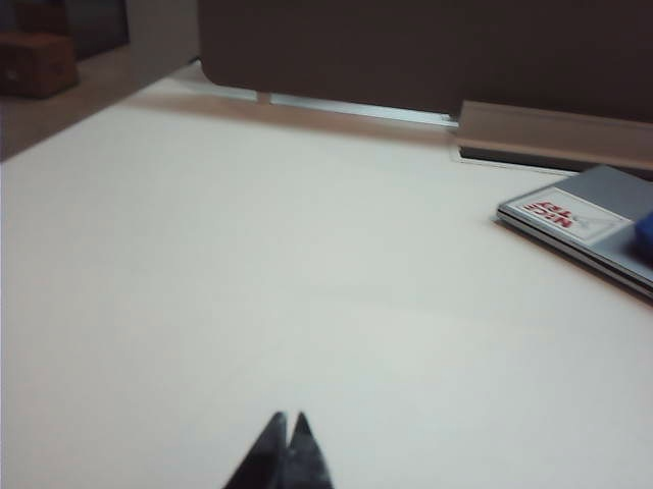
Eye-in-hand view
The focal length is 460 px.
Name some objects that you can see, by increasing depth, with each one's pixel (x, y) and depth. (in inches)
1. gray laptop: [591, 216]; 18.7 in
2. dark desk divider panel: [595, 57]; 25.6 in
3. dark desk divider panel: [163, 34]; 86.9 in

